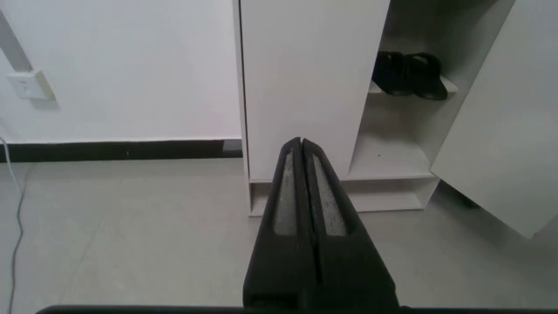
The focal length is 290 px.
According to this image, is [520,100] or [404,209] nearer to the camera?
[520,100]

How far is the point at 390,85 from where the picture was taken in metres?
0.60

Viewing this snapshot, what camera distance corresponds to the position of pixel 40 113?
0.80 meters

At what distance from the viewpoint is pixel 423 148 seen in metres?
0.77

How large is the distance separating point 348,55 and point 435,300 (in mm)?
558

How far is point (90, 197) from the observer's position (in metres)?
0.81

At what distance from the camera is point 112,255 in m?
0.68

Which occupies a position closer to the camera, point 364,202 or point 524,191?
point 524,191

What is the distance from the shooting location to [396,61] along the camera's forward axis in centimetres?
66.7

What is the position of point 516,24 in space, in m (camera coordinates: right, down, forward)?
(0.404, -0.228, 0.479)

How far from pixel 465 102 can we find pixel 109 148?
95.9cm

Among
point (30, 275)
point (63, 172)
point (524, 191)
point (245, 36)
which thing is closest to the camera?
point (245, 36)

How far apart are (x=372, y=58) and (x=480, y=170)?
350 mm

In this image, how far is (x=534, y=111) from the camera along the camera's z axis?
1.619 feet

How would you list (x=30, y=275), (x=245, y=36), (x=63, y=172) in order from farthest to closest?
(x=63, y=172), (x=30, y=275), (x=245, y=36)

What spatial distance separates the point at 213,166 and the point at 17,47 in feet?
1.82

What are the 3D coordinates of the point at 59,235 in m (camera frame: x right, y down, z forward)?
(-0.555, 0.195, 0.720)

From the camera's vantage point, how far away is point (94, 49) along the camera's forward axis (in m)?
0.70

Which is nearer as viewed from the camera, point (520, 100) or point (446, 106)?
point (520, 100)

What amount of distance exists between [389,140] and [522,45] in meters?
0.37

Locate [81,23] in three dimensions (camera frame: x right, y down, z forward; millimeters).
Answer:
(-462, -319, 666)

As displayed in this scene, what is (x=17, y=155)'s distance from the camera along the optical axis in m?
0.88

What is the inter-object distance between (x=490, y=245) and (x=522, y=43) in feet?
1.67
